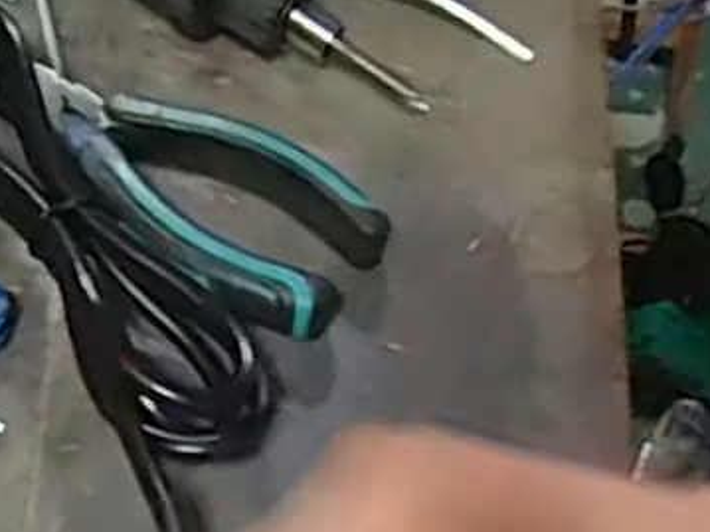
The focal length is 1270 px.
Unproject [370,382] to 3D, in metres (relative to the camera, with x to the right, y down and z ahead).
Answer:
(0.004, 0.030, 0.327)

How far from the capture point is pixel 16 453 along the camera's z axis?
302 millimetres

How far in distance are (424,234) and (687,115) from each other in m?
1.181

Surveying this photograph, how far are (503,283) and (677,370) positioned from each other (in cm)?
74.4

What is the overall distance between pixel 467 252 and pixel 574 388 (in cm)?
4.9

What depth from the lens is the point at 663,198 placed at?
4.753 ft

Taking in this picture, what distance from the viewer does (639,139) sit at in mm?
1467

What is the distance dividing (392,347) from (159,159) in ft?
0.291

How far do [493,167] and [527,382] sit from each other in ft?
0.246

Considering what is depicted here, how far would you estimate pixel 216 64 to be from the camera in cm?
39.1

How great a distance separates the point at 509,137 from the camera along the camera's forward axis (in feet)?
1.259

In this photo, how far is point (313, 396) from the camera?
1.062 feet

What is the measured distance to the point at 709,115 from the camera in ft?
4.854

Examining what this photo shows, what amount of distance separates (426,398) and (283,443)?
0.038 m

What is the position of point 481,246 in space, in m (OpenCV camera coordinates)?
(0.034, -0.005, 0.352)

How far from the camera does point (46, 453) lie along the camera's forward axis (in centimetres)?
30.4

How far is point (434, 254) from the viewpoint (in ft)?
1.147

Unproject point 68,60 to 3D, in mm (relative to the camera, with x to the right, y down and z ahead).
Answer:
(-89, -64, 391)
